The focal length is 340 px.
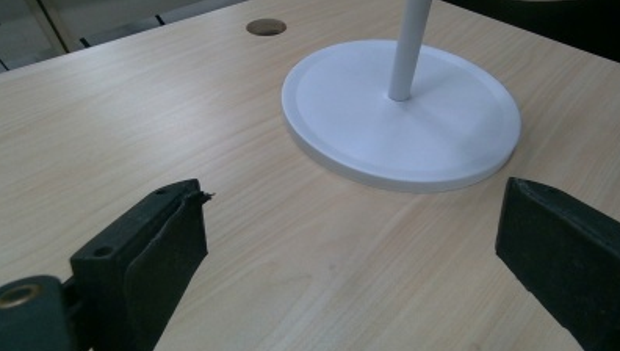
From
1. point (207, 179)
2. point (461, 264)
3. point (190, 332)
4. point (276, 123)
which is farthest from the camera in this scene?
point (276, 123)

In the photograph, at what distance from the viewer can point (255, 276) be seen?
195mm

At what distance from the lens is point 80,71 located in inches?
13.24

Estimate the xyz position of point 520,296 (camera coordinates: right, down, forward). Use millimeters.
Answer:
(119, 69, 189)

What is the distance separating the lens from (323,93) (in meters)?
0.299

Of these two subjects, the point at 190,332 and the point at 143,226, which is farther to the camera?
the point at 190,332

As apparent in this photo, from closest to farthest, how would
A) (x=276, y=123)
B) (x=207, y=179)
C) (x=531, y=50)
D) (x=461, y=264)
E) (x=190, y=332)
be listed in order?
(x=190, y=332) < (x=461, y=264) < (x=207, y=179) < (x=276, y=123) < (x=531, y=50)

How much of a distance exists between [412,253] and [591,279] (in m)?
0.145

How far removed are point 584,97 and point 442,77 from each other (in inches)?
5.67

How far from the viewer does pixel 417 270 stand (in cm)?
19.9

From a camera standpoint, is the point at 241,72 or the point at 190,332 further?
the point at 241,72

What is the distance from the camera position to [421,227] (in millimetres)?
218

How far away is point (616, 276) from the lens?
0.058 metres

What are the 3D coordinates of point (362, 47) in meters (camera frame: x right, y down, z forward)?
(0.056, -0.135, 0.355)

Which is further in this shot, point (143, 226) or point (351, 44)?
point (351, 44)

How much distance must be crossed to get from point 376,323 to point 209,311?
89 millimetres

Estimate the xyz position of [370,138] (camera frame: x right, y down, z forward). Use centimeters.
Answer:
(4.7, -2.8, 26.0)

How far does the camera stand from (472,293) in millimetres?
190

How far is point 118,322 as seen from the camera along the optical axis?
2.48 inches

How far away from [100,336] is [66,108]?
304mm

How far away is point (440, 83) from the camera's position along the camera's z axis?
31.2 cm

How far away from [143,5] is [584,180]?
152.0cm
